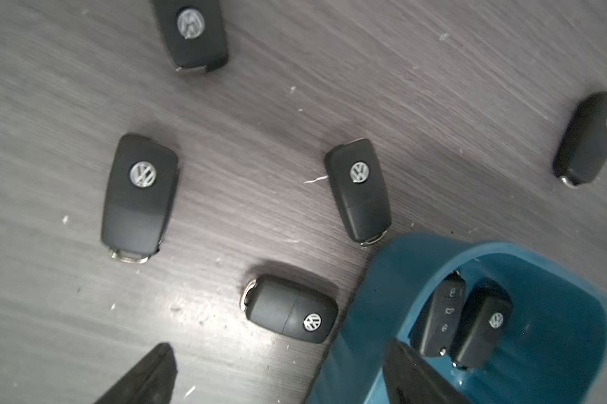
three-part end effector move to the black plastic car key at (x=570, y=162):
24.0 cm to the right, 3.3 cm up and 13.7 cm forward
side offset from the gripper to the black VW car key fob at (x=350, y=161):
4.8 cm to the right
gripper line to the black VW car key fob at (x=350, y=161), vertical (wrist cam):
4.5 cm up
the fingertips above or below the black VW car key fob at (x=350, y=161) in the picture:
below
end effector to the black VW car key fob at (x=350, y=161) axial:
9.5 cm
